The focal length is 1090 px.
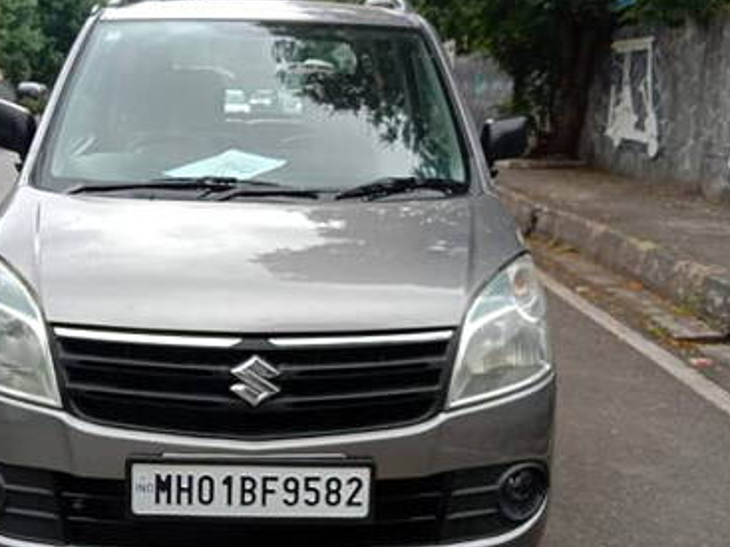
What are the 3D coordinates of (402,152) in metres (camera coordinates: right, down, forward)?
(0.13, -0.43, 3.88)

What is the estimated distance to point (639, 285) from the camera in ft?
29.5

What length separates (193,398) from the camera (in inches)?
106

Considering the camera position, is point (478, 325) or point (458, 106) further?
point (458, 106)

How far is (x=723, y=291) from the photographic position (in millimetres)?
7544

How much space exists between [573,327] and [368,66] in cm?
365

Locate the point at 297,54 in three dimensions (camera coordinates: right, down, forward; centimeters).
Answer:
(-26, -84, 419)

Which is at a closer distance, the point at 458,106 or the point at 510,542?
the point at 510,542

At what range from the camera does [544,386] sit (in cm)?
300

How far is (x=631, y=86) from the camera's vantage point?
15847mm

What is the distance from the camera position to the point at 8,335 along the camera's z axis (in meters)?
2.81

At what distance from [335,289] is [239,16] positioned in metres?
1.84

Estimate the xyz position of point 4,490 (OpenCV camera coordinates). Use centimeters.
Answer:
(-94, 56, 277)

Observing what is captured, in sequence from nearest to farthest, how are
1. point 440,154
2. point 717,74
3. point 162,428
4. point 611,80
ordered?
point 162,428 → point 440,154 → point 717,74 → point 611,80

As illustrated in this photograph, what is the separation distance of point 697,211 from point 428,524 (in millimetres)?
9676

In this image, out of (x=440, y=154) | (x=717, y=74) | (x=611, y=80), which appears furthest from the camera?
(x=611, y=80)

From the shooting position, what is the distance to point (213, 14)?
4.30 metres

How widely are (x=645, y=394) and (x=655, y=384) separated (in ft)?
0.76

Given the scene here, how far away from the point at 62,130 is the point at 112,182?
394mm

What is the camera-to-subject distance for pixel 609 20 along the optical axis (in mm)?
16740

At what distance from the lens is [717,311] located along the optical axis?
24.7ft

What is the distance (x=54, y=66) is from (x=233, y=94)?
70.2m

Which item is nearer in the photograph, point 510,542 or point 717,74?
point 510,542
